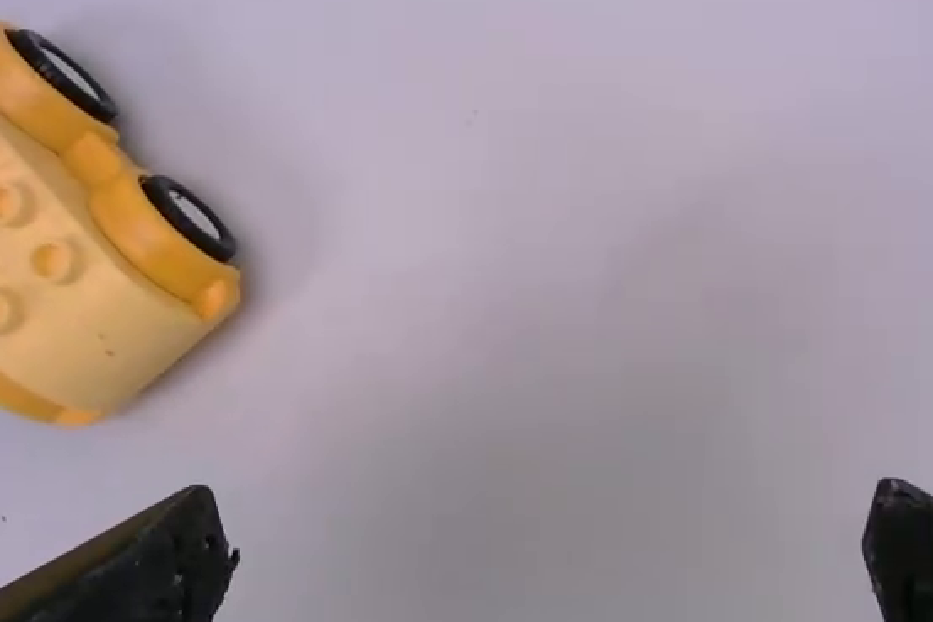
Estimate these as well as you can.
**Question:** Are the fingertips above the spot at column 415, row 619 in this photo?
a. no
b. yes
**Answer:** b. yes

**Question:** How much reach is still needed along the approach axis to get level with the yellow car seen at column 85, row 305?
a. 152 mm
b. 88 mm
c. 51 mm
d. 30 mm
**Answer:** c. 51 mm

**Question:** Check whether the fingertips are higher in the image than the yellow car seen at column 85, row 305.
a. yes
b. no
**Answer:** b. no

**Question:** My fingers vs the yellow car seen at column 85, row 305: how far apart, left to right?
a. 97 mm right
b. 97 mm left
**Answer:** b. 97 mm left

